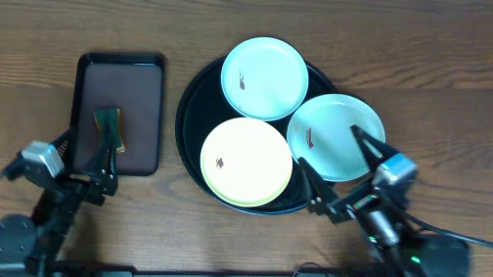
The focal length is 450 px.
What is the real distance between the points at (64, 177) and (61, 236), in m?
0.08
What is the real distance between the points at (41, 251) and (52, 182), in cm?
10.0
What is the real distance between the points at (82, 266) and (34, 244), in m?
0.22
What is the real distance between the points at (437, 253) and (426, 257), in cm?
1.3
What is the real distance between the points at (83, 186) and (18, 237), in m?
0.11
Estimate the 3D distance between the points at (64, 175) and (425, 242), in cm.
45.6
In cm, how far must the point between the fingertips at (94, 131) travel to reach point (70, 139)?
4.5
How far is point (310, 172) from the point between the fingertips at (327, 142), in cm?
6.2
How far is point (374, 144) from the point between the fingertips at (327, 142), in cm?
6.3
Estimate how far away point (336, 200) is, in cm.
56.8
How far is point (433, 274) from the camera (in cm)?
48.7
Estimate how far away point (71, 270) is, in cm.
69.6
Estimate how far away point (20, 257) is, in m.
0.51
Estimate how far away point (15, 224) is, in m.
0.53
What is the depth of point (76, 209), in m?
0.63
